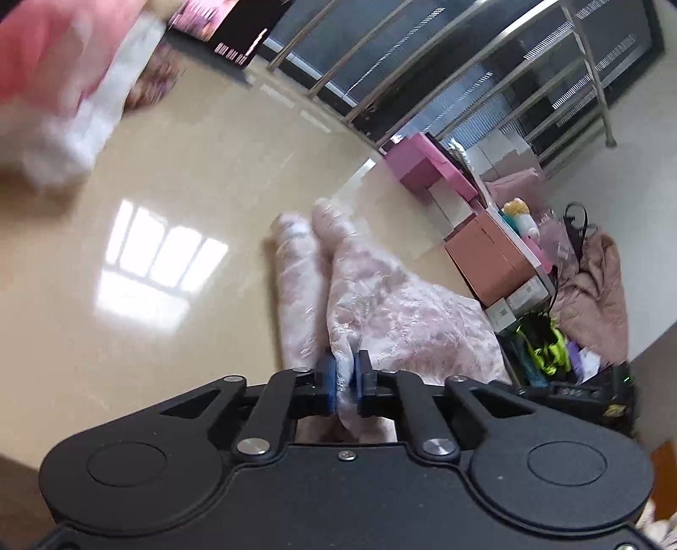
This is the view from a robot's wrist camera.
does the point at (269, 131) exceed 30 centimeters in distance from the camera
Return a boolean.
True
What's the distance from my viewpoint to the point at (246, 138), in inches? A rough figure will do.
12 inches
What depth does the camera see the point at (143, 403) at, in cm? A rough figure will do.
9 centimeters
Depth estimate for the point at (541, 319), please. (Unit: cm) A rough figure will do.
56 centimeters
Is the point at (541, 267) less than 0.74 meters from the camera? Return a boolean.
True
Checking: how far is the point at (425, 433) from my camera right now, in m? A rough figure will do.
0.06 meters
